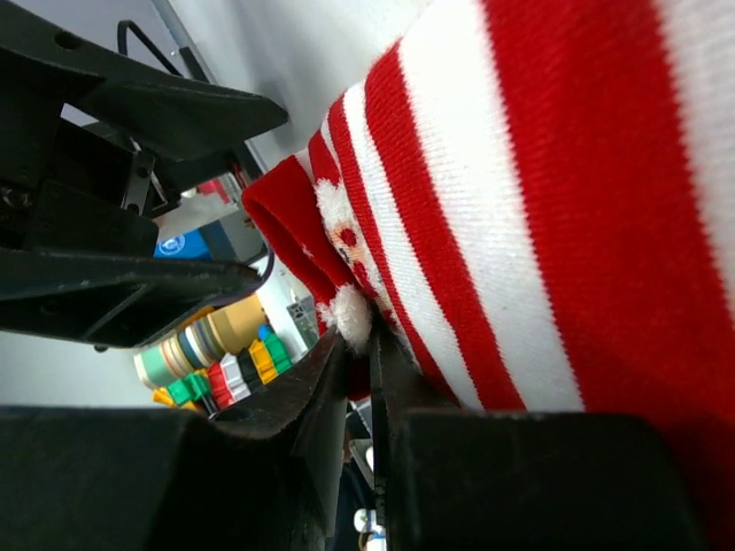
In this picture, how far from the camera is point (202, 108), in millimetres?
Point (202, 108) lies at roughly 175 mm from the camera.
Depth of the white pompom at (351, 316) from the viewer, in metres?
Measured from the camera, the white pompom at (351, 316) is 0.125 m away.
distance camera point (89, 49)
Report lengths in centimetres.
The camera is separated from point (89, 49) by 16.6 cm.
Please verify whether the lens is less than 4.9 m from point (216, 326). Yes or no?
yes
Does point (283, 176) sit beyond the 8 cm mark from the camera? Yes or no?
yes
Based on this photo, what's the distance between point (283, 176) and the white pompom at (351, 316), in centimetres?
The 3D distance between point (283, 176) and the white pompom at (351, 316) comes to 4.8 cm.
